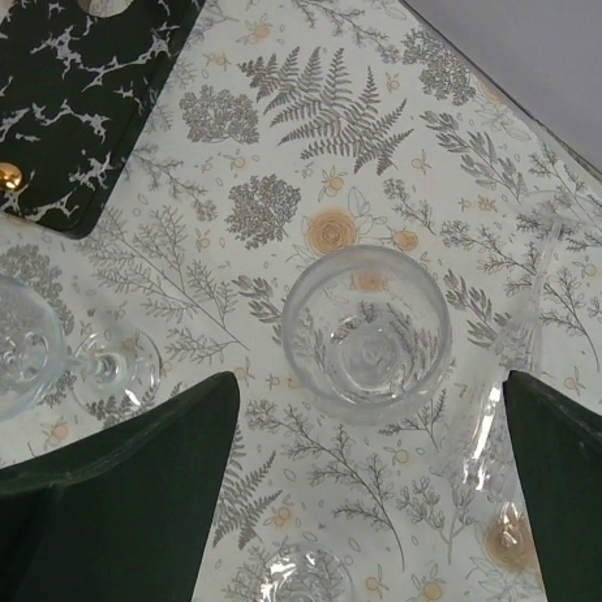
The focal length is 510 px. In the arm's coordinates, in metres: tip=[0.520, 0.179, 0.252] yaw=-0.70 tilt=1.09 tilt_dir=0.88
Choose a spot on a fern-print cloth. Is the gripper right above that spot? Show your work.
Fern-print cloth: pixel (315, 127)
Where the gripper would land: (377, 414)
Error right in the picture ≈ -0.053 m
Error up in the picture ≈ 0.232 m
Picture right, in the arm's axes = (cos(yaw), sin(yaw)) = (cos(-0.70), sin(-0.70)) = (0.765, -0.644)
Picture up, in the arm's axes = (-sin(yaw), cos(yaw)) = (0.644, 0.765)
Move = error right · picture right + error up · picture up = -0.053 · (0.765, -0.644) + 0.232 · (0.644, 0.765) = (0.109, 0.212) m
New position = tip + move = (0.520, 0.179) + (0.109, 0.212) = (0.629, 0.391) m
Length of the move = √(0.109² + 0.212²) = 0.238 m
Lined up (within 0.02 m)? 0.238 ≥ 0.02, so no
